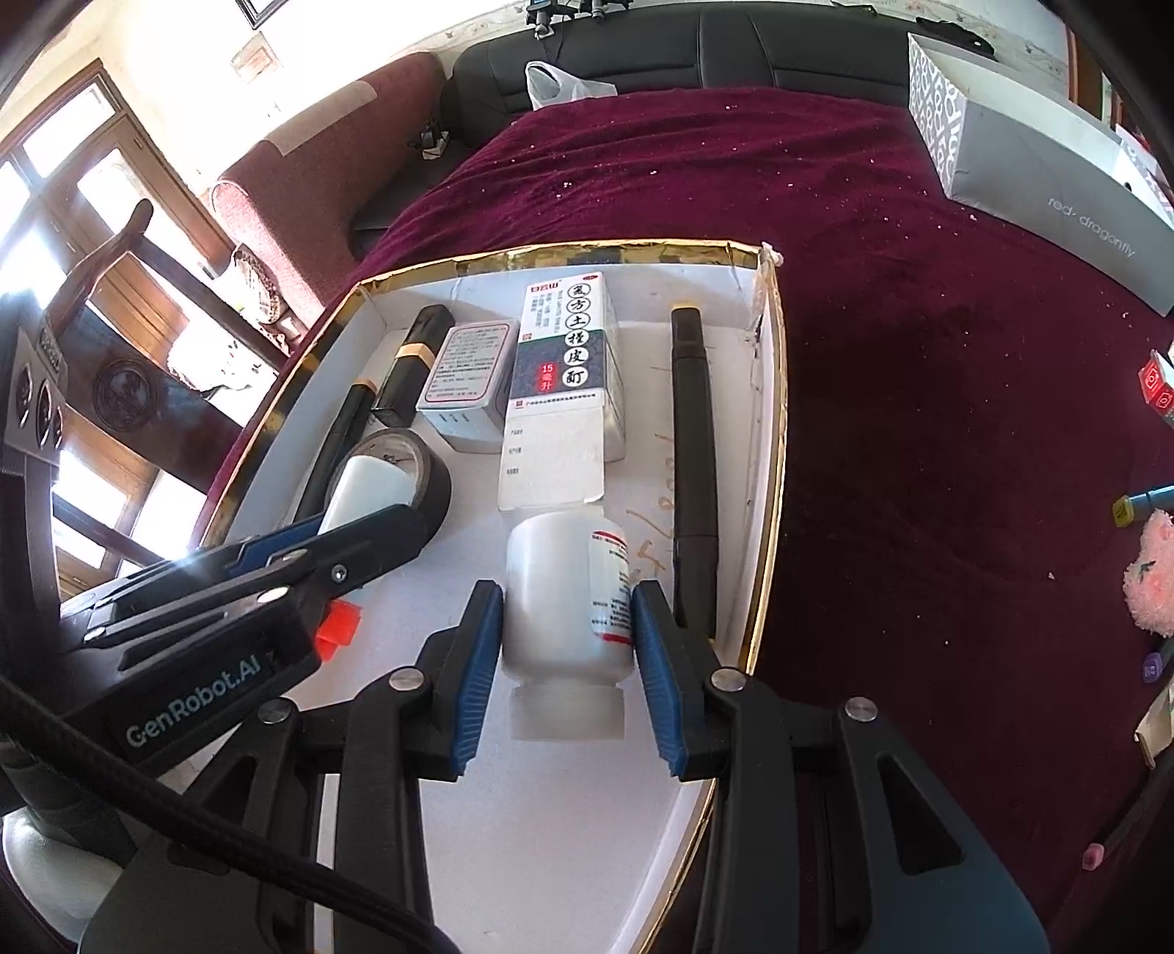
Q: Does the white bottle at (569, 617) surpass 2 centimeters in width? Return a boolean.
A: true
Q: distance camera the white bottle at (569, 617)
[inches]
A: 4.2 inches
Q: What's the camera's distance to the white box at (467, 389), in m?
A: 0.166 meters
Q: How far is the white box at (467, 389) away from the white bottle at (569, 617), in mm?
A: 98 millimeters
